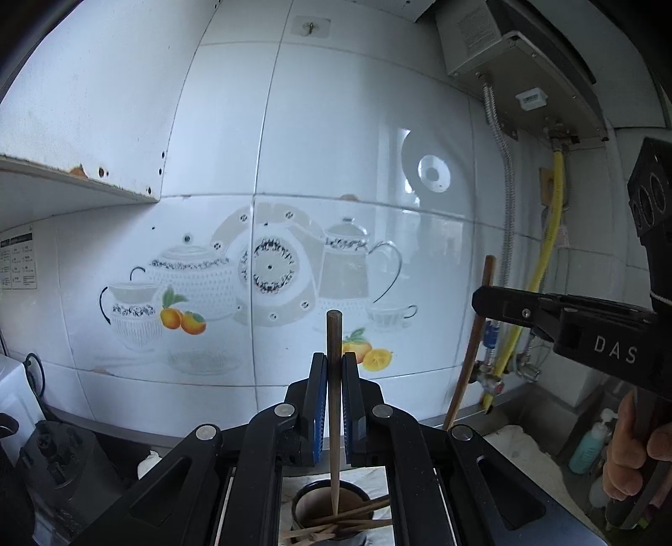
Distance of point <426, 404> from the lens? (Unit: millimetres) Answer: 412
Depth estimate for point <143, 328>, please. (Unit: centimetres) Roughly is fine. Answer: 27
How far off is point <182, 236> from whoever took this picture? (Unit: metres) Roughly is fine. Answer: 0.26
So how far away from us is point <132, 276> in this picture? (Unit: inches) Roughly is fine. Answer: 10
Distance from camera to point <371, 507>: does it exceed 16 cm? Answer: yes
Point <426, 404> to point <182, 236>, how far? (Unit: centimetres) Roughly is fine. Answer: 46
